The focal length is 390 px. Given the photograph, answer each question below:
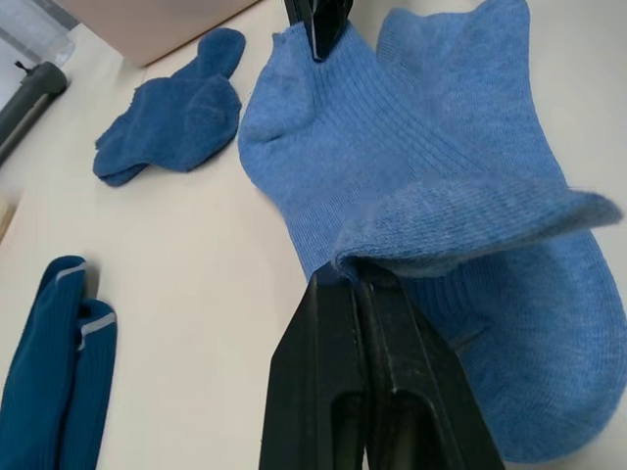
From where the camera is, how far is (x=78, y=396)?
22.2 centimetres

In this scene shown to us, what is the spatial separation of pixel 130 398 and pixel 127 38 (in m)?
0.350

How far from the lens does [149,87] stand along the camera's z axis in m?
0.317

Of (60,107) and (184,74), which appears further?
(60,107)

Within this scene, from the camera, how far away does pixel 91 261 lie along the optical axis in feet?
0.966

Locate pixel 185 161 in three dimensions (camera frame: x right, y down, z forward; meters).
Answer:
(-0.091, -0.053, 0.277)

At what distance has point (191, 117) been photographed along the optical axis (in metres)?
0.266

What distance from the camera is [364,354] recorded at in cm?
6.6

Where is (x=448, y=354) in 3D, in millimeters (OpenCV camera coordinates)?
(22, 20, 63)

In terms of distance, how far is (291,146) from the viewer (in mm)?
197

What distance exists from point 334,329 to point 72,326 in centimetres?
24.1

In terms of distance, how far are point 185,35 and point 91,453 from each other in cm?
36.7

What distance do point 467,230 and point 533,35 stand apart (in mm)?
159

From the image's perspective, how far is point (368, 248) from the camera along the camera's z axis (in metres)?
0.077

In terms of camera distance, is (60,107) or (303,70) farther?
(60,107)

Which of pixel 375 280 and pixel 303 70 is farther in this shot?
pixel 303 70

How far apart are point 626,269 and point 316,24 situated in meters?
0.163

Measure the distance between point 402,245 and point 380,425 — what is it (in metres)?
0.032

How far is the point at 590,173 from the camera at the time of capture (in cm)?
13.6

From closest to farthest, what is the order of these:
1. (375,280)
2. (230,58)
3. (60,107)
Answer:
1. (375,280)
2. (230,58)
3. (60,107)

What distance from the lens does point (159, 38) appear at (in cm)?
38.8

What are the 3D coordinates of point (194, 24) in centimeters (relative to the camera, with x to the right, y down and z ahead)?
(-11.6, -20.6, 37.5)

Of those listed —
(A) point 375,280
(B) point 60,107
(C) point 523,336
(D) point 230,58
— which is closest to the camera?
(A) point 375,280
